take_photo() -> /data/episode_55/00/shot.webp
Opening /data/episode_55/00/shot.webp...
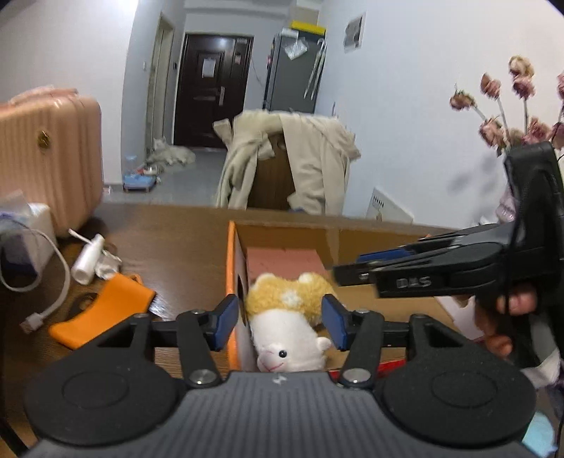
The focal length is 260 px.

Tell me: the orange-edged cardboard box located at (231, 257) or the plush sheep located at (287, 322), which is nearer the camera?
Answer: plush sheep
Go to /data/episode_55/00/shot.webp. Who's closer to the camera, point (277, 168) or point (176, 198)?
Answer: point (277, 168)
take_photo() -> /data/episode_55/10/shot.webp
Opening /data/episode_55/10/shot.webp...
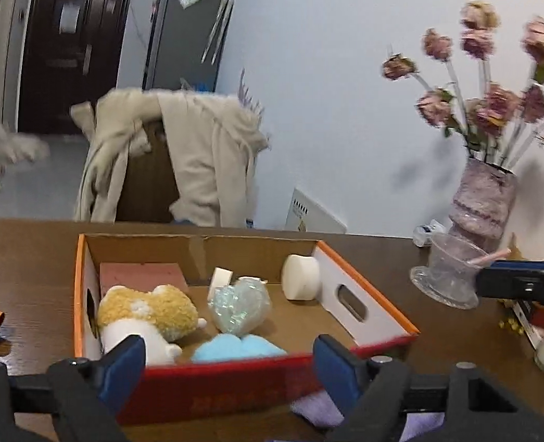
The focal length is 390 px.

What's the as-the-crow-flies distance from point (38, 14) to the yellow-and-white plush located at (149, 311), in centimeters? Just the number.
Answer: 472.2
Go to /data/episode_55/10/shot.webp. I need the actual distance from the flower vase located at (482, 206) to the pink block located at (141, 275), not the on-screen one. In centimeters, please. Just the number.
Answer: 66.9
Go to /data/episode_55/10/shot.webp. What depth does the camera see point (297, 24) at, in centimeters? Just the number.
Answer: 176.3
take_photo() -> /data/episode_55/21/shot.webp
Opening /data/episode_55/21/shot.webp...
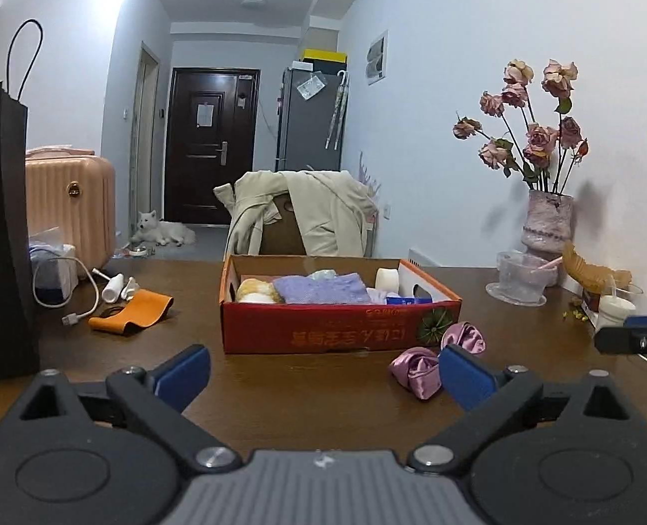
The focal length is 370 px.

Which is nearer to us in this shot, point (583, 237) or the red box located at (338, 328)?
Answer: red box located at (338, 328)
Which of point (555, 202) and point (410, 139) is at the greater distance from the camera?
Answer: point (410, 139)
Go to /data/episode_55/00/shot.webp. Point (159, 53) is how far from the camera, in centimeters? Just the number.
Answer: 278.7
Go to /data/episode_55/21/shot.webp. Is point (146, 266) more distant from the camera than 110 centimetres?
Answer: Nope.
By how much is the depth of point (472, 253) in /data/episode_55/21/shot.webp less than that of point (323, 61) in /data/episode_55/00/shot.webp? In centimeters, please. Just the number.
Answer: 109.2
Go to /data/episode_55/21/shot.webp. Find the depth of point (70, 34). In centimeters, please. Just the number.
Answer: 202.3
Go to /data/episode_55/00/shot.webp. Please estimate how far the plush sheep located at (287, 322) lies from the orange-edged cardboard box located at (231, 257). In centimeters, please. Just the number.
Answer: 8.8
